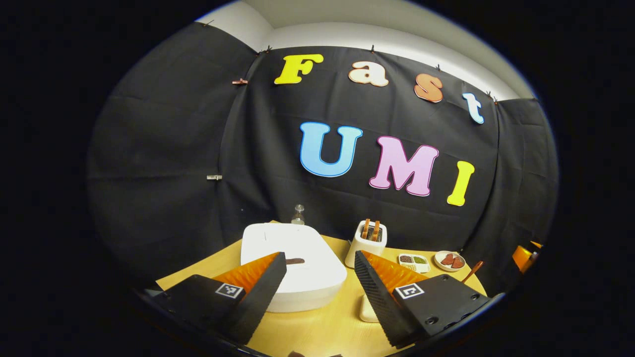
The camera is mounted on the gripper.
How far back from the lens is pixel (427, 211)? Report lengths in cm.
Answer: roughly 67.5 cm
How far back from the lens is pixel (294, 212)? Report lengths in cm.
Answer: roughly 82.8 cm
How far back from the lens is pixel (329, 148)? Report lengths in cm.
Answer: roughly 77.2 cm
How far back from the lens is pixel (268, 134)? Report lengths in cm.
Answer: roughly 80.5 cm
